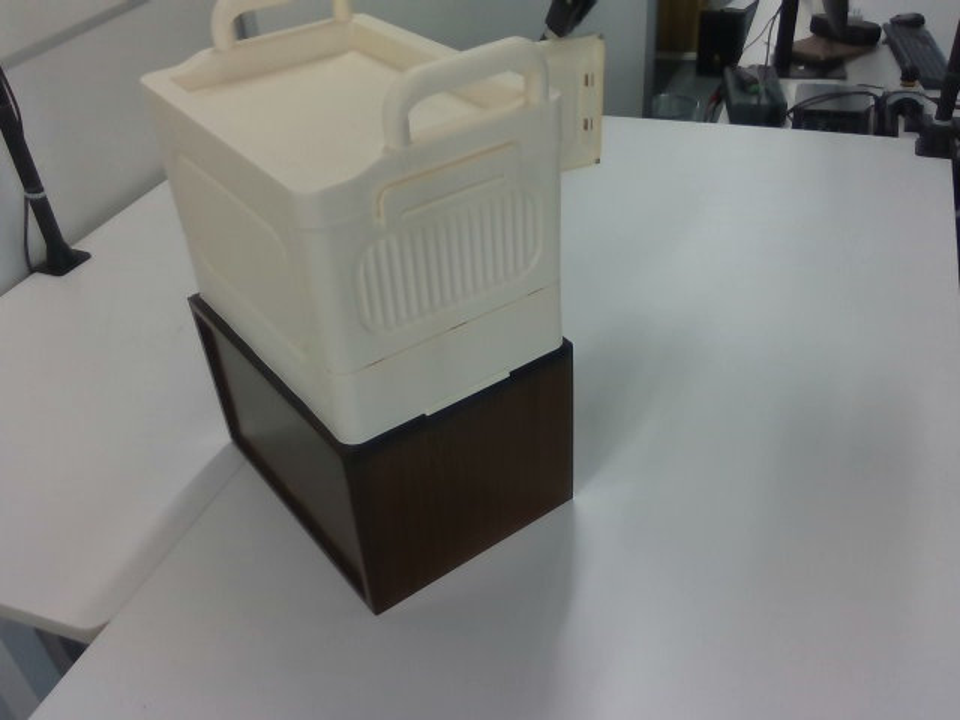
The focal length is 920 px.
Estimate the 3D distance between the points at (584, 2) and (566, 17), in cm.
3.4
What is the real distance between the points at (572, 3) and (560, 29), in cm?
5.0
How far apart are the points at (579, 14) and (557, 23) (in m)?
0.03
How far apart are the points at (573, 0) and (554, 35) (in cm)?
7.4
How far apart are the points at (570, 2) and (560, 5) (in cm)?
1.5
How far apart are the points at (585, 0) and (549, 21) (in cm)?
4.5
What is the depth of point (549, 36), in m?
1.06
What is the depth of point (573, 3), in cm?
98.3
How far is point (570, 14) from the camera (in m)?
0.99
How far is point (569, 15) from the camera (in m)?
1.00
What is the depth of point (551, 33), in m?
1.06
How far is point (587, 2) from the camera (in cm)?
101.9
